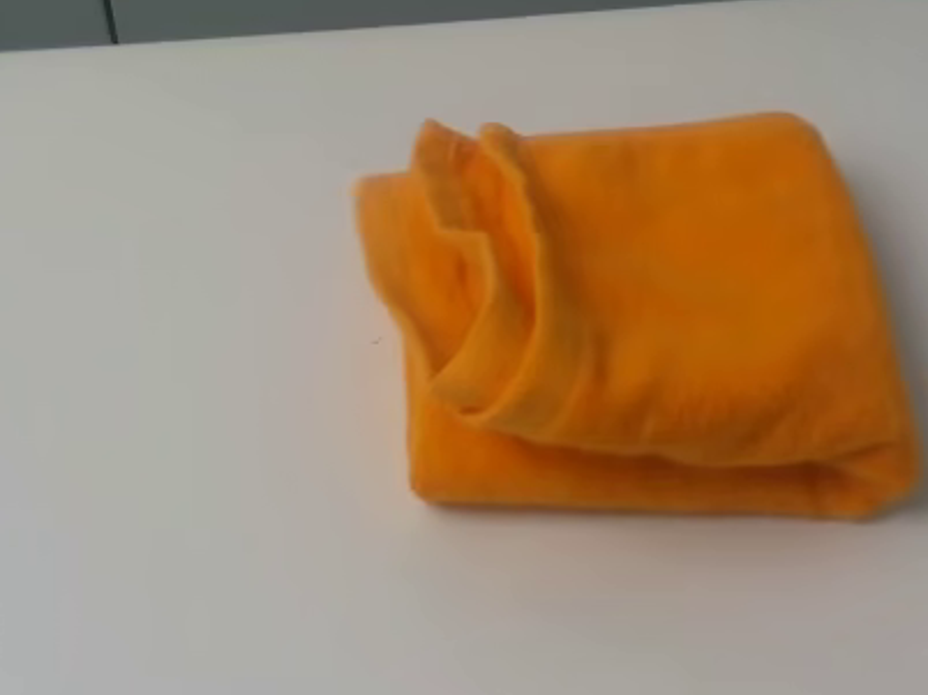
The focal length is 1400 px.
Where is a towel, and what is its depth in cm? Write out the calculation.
Pixel: (638, 312)
Opposite edges: (398, 326), (885, 313)
Span in pixels = √((885 - 398)² + (326 - 313)²) = 487 px
Physical span ≈ 16.9 cm
Depth = focal length × physical span / span in pixels = 1400 × 16.9 / 487 = 48.6 cm
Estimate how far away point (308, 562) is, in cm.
50.1
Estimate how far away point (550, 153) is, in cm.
53.4
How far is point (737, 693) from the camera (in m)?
0.477
